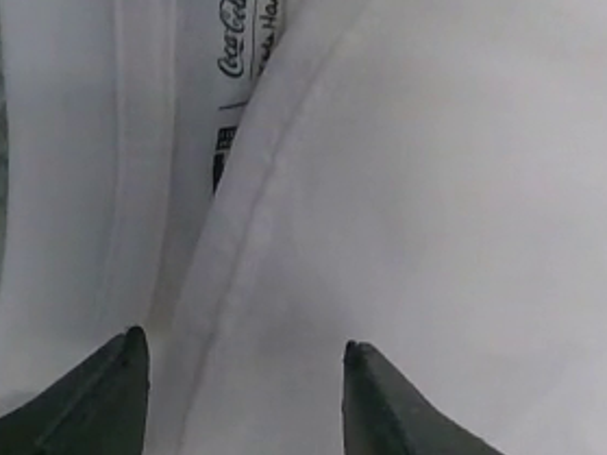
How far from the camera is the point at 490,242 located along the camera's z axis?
0.184 m

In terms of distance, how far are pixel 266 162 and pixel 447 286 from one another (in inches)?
2.02

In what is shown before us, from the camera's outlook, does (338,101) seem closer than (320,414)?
Yes

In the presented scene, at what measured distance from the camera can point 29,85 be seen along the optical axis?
0.149 m

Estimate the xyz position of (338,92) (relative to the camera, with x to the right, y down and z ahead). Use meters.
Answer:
(0.006, -0.025, 0.159)

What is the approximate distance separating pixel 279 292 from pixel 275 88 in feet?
0.133

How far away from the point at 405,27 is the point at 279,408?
81 millimetres

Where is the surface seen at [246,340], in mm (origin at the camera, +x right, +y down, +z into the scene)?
(-11, 23, 171)

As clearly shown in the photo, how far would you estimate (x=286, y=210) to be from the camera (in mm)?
166

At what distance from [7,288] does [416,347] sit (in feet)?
0.288

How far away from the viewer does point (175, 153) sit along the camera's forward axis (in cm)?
15.9

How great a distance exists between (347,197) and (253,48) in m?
0.035

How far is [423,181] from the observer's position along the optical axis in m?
0.173

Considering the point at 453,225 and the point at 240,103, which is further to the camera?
the point at 453,225

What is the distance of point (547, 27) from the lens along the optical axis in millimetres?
167

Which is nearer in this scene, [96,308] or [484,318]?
[96,308]

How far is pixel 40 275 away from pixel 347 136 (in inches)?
2.59

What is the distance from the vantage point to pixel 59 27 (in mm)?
145

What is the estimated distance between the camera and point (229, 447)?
177mm

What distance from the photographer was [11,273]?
0.541 ft

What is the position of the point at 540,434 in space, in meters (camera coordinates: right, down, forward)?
(0.060, 0.052, 0.215)
